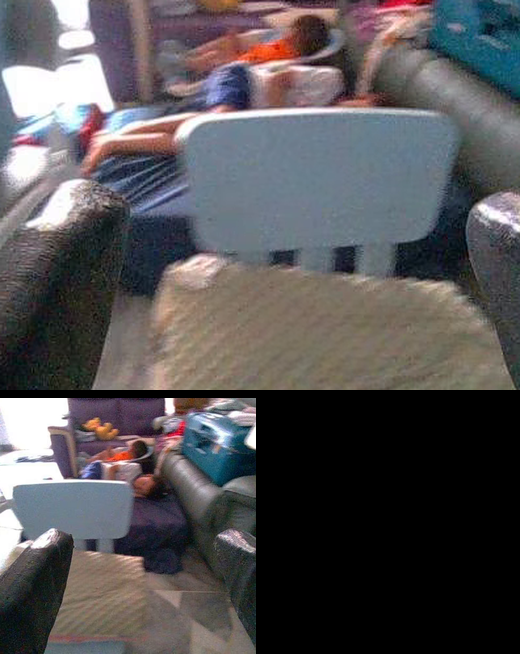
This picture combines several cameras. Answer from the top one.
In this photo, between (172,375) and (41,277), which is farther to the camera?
(172,375)

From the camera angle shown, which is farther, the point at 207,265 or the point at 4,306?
the point at 207,265

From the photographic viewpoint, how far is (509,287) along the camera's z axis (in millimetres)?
88

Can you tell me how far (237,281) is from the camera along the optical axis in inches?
27.62

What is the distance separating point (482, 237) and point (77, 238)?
0.230 ft

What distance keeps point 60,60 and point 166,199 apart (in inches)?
15.56

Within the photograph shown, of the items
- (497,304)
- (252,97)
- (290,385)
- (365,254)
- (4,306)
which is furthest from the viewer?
(252,97)

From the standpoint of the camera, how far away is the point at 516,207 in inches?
3.58

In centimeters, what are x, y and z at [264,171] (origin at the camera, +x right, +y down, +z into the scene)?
(0.6, -2.9, 67.6)

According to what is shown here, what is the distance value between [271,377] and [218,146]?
0.909 ft

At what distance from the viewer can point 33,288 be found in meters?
0.066

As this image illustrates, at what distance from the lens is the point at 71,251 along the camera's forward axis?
0.075 metres

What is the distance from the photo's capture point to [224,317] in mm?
657

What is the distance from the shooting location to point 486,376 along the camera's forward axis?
0.629m

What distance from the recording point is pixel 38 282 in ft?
0.220

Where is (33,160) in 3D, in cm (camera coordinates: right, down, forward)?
(-41.6, -6.2, 97.9)

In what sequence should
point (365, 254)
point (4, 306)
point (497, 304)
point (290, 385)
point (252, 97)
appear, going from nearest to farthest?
point (4, 306) → point (497, 304) → point (290, 385) → point (365, 254) → point (252, 97)

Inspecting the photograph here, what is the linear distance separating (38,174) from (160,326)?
43.2cm

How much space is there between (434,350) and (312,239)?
207 millimetres

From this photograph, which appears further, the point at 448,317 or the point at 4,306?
the point at 448,317

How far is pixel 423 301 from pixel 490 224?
66.8cm

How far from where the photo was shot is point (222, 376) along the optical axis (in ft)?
1.973

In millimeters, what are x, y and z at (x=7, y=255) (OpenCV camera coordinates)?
(-34, 8, 72)
